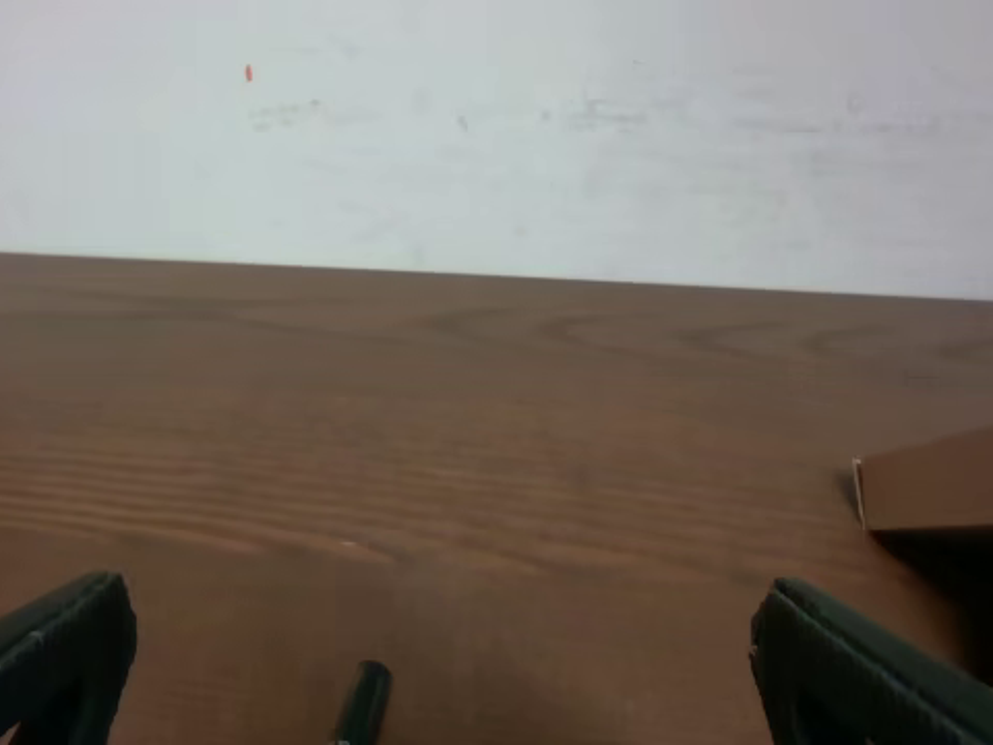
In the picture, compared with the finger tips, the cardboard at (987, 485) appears higher.
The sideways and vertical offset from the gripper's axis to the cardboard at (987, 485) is 21.4cm to the right and 8.1cm down.
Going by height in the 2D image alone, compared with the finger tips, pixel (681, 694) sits lower.
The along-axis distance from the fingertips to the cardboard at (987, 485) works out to 14.4cm.
